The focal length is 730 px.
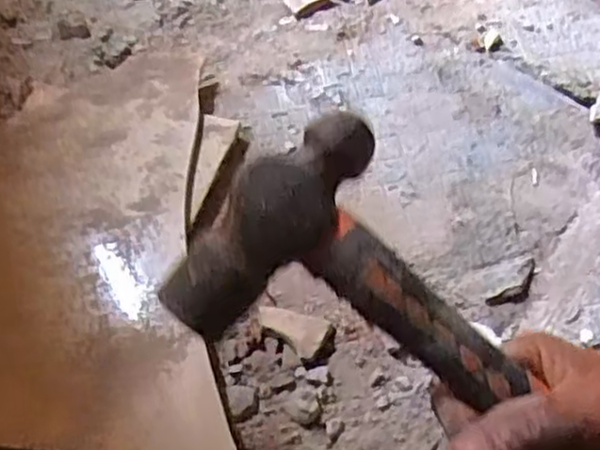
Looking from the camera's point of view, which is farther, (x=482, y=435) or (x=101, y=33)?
(x=101, y=33)

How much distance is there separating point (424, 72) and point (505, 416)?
0.489 m

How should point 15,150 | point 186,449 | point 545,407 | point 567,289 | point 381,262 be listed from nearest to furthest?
1. point 545,407
2. point 381,262
3. point 186,449
4. point 567,289
5. point 15,150

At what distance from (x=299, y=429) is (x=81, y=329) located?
177 mm

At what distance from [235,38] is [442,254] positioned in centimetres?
34.2

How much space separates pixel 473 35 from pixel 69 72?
416 millimetres

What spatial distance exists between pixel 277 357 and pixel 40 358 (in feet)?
0.567

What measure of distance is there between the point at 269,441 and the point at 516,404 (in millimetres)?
271

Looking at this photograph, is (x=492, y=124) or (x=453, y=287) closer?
(x=453, y=287)

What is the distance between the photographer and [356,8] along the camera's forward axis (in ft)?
2.536

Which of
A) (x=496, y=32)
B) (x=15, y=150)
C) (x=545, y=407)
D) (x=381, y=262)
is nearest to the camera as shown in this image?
(x=545, y=407)

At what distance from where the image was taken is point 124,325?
0.549 m

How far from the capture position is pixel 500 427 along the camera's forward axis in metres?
0.286

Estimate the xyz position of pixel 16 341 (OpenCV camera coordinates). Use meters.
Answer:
(-0.209, 0.086, 0.551)

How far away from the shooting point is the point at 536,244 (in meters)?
0.611

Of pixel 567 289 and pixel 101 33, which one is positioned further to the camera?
pixel 101 33

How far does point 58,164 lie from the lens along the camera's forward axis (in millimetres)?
646

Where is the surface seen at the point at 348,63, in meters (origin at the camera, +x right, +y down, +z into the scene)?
(0.050, -0.162, 0.732)

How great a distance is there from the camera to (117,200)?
0.629m

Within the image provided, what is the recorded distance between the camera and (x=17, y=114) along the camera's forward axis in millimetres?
689

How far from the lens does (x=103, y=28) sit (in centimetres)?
78.3

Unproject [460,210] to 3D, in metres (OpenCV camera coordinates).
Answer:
(0.140, -0.013, 0.633)

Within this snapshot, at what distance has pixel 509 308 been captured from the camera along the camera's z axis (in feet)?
1.908
